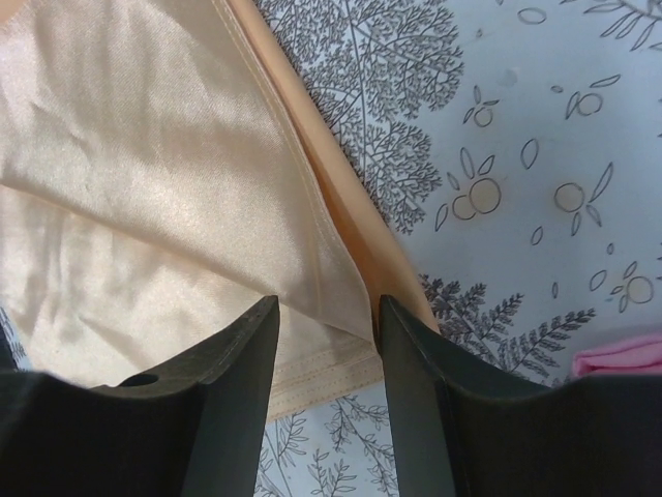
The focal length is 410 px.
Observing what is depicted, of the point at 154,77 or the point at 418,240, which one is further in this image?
the point at 154,77

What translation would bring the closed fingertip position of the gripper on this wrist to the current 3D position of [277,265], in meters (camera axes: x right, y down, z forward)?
(-0.020, -0.014, 0.014)

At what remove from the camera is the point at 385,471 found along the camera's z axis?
17.1 centimetres

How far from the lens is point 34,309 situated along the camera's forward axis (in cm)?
24.9

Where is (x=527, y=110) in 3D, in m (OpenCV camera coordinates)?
(0.059, -0.043, 0.121)

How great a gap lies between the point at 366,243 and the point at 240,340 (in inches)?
2.57

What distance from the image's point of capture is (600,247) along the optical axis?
120 mm

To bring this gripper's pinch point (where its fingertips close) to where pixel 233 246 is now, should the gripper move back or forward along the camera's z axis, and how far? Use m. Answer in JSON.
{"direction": "forward", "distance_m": 0.022}

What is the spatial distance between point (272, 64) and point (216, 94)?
1.07 inches

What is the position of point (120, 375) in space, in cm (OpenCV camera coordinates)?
(-11.9, 6.9, 22.7)

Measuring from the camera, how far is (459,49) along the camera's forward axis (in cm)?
12.5

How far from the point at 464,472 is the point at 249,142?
0.439ft

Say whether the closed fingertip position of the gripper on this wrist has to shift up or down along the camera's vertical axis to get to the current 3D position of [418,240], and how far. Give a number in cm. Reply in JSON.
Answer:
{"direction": "up", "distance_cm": 2.3}

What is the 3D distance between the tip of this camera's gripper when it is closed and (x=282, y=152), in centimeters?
6.0

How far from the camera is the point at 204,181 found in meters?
0.171

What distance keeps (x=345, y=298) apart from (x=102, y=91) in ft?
0.481

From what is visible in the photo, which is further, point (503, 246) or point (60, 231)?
point (60, 231)

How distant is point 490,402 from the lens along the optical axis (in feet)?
0.149

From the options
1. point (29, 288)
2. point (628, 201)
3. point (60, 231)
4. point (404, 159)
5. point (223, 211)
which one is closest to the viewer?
point (628, 201)

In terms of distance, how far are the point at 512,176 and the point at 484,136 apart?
15mm

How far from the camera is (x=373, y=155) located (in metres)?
0.144

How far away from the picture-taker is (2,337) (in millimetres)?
284

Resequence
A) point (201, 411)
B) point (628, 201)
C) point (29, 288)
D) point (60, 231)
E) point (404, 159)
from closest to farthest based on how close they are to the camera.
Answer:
point (201, 411) < point (628, 201) < point (404, 159) < point (60, 231) < point (29, 288)

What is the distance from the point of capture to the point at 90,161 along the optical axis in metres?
0.196

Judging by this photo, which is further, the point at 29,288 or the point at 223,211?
the point at 29,288

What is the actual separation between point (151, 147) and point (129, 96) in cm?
2.5

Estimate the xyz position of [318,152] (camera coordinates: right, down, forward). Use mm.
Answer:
(-5, -36, 148)
